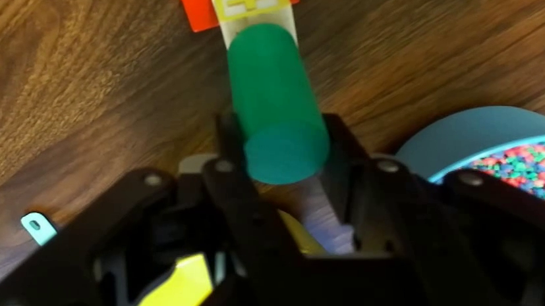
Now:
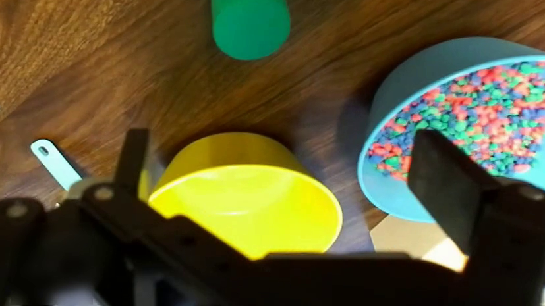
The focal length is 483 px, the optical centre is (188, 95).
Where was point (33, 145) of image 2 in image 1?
[23, 219]
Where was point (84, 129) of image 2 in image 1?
[79, 201]
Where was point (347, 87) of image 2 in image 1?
hidden
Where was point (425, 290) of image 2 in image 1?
on the gripper
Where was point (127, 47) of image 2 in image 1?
[127, 118]
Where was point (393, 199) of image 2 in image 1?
hidden
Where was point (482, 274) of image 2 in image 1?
on the gripper
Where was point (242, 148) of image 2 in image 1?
hidden
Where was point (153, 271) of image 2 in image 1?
on the gripper
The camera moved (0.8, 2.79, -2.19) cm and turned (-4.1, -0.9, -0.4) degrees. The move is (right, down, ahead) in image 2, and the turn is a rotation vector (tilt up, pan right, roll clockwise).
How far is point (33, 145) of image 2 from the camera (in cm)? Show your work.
Match in image 1: (23, 219)
Lens distortion: small
Corrected for the turn = (23, 219) rotated by (4.1, 0.9, 0.4) degrees = (33, 181)
Parallax in y = 181 - 145 = 36 px
Pixels from centre = 181 - 95 = 86 px
Depth = (focal length * move down - pixels from centre * move ahead) / parallax = (483 * 2.79 - 86 * (-2.19)) / 36 = (1347.57 - (-188.34)) / 36 = 1535.91 / 36 = 42.7 cm
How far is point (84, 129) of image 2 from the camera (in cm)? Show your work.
Match in image 1: (79, 201)
Lens distortion: small
Corrected for the turn = (79, 201) rotated by (4.1, 0.9, 0.4) degrees = (88, 164)
Parallax in y = 164 - 129 = 35 px
Pixels from centre = 164 - 95 = 69 px
Depth = (focal length * move down - pixels from centre * move ahead) / parallax = (483 * 2.79 - 69 * (-2.19)) / 35 = (1347.57 - (-151.11)) / 35 = 1498.68 / 35 = 42.8 cm
